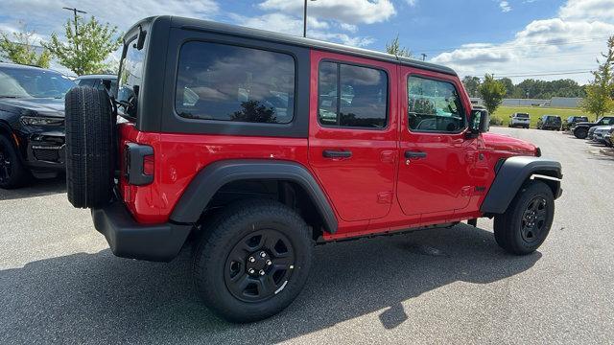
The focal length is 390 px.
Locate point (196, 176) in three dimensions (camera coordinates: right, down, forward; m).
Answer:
(-0.67, 0.03, 2.34)

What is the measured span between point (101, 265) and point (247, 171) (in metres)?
1.95

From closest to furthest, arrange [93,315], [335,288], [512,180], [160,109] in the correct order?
[160,109]
[93,315]
[335,288]
[512,180]

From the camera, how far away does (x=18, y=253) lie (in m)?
3.61

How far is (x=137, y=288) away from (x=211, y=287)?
96cm

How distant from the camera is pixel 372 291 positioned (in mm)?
3205

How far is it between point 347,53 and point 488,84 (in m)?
50.6

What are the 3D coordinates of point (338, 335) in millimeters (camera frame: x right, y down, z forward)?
(208, 1091, 2570)

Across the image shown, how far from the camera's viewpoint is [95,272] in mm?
3289

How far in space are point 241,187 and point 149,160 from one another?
72 cm

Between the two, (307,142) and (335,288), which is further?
(335,288)

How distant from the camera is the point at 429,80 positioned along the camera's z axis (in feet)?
11.1

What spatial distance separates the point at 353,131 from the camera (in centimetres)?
291

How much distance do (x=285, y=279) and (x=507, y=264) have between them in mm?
2480

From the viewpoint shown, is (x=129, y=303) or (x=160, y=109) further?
(x=129, y=303)

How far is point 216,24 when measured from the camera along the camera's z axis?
239cm

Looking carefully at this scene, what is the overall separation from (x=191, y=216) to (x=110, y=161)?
2.46 feet

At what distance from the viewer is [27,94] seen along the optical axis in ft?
20.6

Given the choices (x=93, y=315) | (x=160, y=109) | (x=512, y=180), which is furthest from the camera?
(x=512, y=180)

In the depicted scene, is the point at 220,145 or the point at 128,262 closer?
the point at 220,145

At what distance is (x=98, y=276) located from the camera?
10.6ft

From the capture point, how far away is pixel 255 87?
2.56 metres

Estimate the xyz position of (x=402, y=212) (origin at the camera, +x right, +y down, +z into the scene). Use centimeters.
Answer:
(81, 34, 329)
